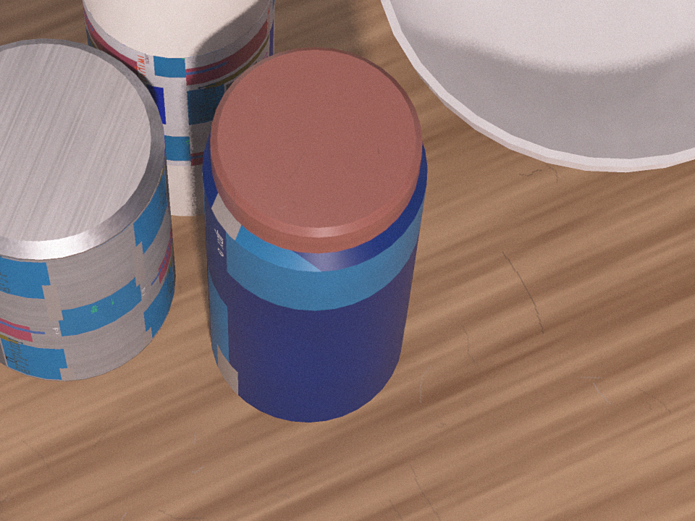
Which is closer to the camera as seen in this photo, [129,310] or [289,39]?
[129,310]

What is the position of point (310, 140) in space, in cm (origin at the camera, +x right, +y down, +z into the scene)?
(-1.0, -3.4, 67.2)

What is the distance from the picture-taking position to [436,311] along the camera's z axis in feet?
2.685

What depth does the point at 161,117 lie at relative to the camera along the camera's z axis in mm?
762

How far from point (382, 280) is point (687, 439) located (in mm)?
154

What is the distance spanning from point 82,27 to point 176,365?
5.27 inches

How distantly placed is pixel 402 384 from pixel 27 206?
16.1cm

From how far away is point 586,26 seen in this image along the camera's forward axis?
33.87 inches

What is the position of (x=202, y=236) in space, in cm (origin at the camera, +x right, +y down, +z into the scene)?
(-5.0, -0.8, 82.7)

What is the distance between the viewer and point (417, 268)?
2.706 feet

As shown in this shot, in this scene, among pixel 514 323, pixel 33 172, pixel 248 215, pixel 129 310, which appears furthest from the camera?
pixel 514 323

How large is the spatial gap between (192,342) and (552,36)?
0.172 metres

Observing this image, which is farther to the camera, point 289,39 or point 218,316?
point 289,39

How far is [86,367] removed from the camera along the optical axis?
790 millimetres

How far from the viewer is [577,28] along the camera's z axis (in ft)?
2.821

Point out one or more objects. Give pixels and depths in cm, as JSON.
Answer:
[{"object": "jar", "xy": [311, 231], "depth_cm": 66.2}]

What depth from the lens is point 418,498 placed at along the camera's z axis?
2.597ft

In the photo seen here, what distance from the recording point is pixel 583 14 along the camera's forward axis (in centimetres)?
86.2
